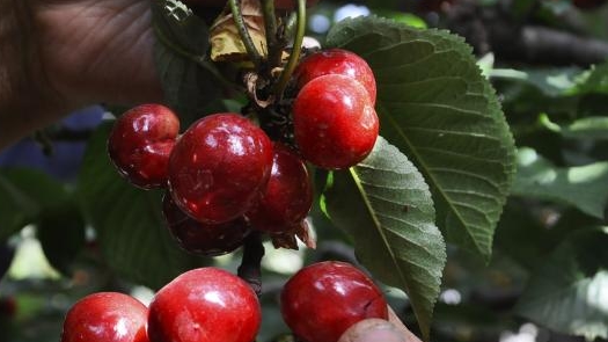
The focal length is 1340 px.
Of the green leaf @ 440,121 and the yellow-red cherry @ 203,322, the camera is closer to the yellow-red cherry.
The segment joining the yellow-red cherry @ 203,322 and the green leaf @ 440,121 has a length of 9.1 centimeters.
